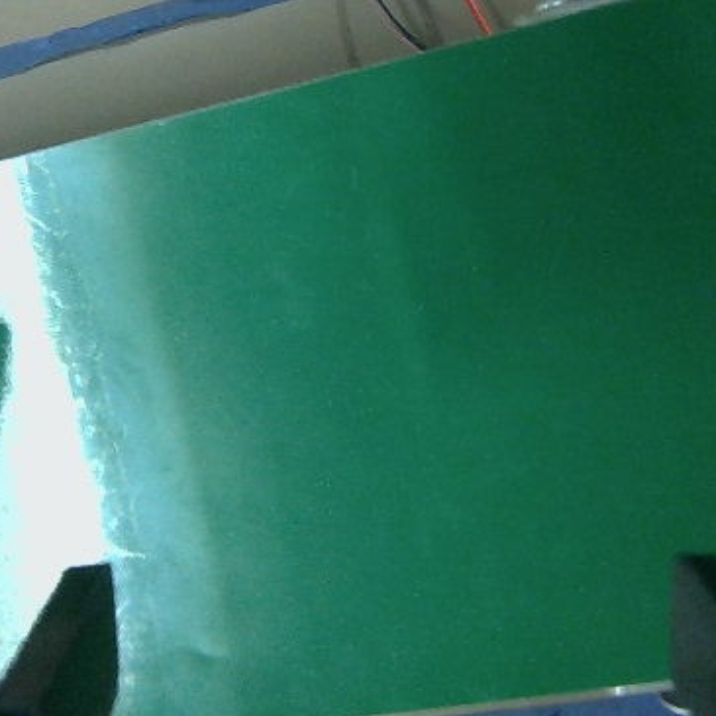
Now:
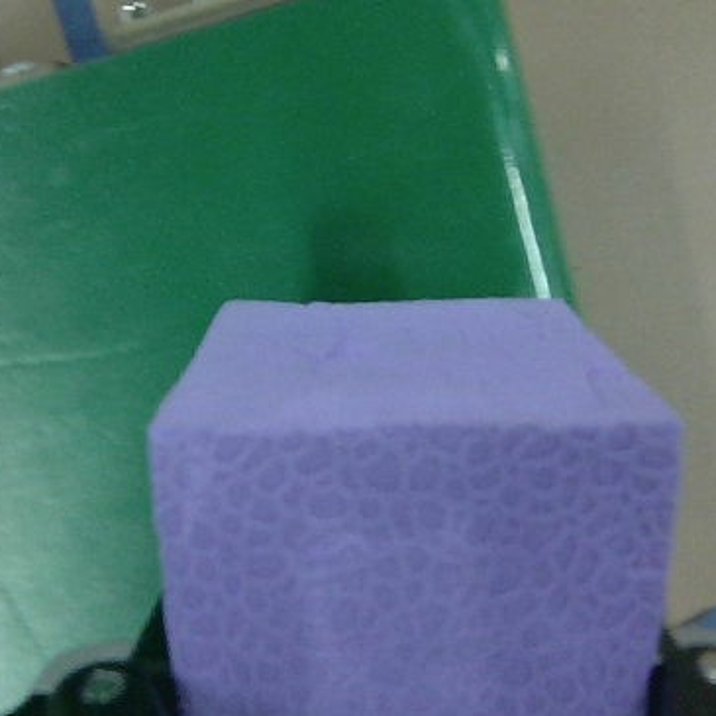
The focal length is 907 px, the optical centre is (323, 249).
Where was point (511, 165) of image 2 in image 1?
out of view
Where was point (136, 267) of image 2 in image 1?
out of view
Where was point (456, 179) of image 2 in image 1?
out of view
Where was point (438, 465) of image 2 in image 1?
out of view
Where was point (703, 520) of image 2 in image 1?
out of view
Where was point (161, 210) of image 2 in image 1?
out of view
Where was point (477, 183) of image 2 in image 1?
out of view
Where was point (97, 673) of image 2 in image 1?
on the gripper
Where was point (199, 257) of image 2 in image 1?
out of view
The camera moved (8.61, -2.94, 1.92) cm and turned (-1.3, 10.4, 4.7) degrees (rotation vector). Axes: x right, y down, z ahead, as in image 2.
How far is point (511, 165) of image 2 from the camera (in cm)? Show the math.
Match in image 1: out of view, so can't triangulate
Depth by eye ~ 18.3 cm
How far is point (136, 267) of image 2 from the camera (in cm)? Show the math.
Match in image 1: out of view, so can't triangulate
Depth by eye ~ 18.4 cm
